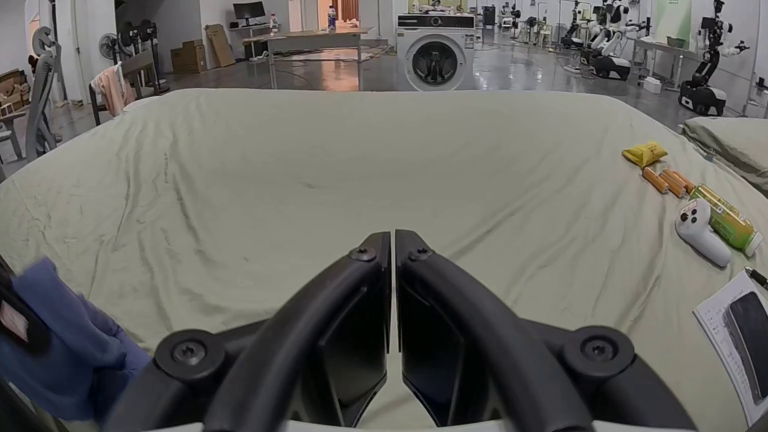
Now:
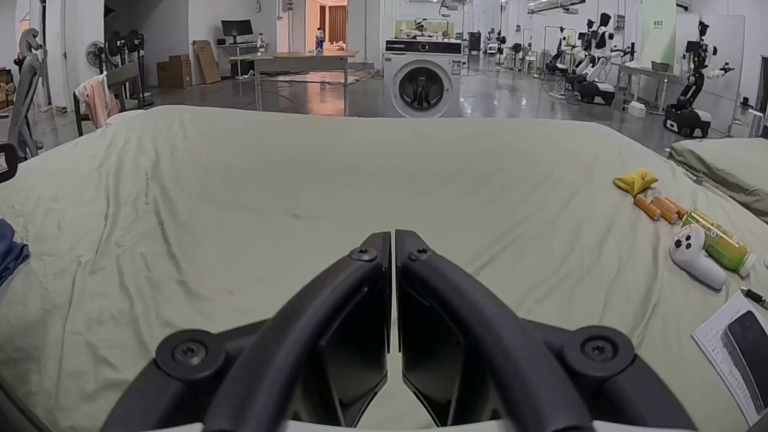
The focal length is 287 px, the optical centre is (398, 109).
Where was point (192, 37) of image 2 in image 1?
[204, 22]
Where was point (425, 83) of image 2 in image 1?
[438, 57]
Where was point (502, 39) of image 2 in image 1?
[516, 13]
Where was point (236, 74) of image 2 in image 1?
[250, 55]
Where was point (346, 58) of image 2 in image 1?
[359, 35]
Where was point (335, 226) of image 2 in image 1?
[347, 195]
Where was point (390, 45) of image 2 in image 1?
[402, 21]
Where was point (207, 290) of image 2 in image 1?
[225, 258]
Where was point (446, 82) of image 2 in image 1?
[460, 56]
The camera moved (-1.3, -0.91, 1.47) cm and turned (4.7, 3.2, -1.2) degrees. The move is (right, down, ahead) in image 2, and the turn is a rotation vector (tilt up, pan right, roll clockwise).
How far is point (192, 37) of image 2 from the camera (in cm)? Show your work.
Same point in image 1: (204, 22)
Lens distortion: too large to triangulate
Estimated depth ≈ 461.5 cm
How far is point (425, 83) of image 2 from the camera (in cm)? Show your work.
Same point in image 1: (438, 57)
Lens distortion: small
With the camera's turn undone = (438, 57) rotated by (-4.7, -3.2, 1.2) degrees = (422, 82)
Shift in x = 422 - 425 = -3 px, too small to triangulate
Estimated depth ≈ 230.8 cm
